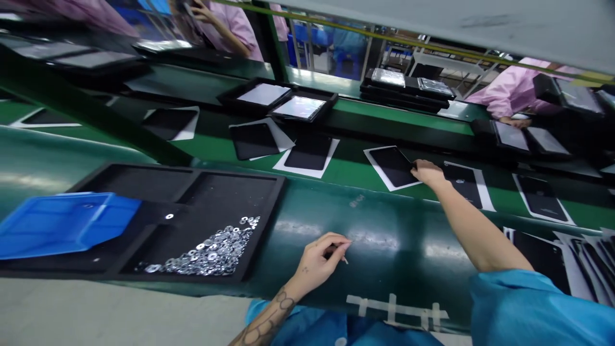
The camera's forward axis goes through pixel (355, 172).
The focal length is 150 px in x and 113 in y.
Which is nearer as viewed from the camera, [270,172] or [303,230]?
[303,230]

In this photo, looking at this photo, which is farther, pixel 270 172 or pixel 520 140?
pixel 520 140

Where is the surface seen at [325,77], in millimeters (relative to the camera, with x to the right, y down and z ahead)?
(-178, -748, 891)

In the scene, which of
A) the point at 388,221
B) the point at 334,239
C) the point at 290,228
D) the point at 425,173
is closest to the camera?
the point at 334,239

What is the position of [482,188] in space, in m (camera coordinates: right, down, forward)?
(0.461, 0.078, 0.545)

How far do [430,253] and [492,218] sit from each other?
0.259 meters

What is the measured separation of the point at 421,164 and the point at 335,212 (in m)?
0.333

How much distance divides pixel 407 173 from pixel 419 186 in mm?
69

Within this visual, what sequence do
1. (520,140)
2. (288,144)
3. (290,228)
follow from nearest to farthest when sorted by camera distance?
(290,228), (288,144), (520,140)

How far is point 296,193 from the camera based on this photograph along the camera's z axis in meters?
0.426

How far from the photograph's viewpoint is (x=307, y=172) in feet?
1.559

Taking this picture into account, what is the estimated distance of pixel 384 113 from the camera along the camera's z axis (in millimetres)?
770

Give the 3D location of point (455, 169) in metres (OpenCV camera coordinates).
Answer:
(0.391, -0.015, 0.585)

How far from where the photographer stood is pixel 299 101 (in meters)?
0.642

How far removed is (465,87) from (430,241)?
10.541 ft

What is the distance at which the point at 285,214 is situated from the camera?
39.2cm

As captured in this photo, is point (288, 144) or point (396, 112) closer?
point (288, 144)

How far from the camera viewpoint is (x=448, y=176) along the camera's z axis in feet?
1.833

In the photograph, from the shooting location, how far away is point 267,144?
0.525m

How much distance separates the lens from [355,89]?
867 millimetres

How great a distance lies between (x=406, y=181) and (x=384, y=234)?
0.231 meters

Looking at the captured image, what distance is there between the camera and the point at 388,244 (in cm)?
38.3

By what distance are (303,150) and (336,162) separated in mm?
130
